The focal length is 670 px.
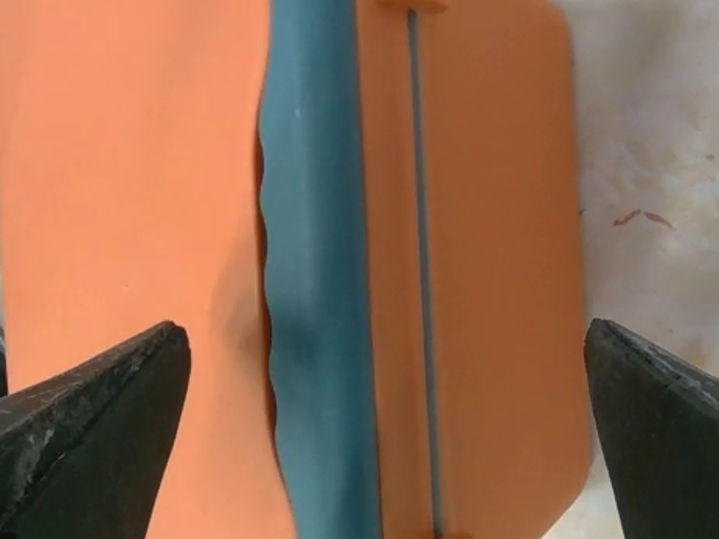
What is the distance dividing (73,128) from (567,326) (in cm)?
17.7

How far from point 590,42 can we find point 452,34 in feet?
0.353

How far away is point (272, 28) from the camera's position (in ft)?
0.475

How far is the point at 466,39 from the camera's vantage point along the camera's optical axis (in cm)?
18.1

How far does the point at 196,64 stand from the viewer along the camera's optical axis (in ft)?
0.527

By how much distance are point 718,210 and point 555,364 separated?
0.081m

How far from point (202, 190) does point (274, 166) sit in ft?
0.080

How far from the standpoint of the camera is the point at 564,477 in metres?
0.243

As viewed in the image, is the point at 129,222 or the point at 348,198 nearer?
the point at 348,198

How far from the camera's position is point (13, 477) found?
0.277 feet

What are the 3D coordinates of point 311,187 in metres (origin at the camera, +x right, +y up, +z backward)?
(-0.010, 0.017, -0.141)

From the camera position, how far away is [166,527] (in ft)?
0.597

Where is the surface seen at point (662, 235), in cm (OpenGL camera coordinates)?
(11.4, 1.3, -24.4)

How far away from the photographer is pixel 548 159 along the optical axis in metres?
0.233

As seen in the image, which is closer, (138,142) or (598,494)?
(138,142)

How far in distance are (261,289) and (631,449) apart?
0.083 m

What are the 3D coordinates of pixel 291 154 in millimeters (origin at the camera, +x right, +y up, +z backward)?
(-14, 25, -144)

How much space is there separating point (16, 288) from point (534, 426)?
17.3cm

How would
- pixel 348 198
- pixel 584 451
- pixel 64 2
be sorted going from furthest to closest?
pixel 584 451 → pixel 64 2 → pixel 348 198

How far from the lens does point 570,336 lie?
247mm

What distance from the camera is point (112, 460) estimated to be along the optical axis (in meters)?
0.113

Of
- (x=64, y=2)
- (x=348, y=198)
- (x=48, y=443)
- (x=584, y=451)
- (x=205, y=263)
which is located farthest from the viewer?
(x=584, y=451)
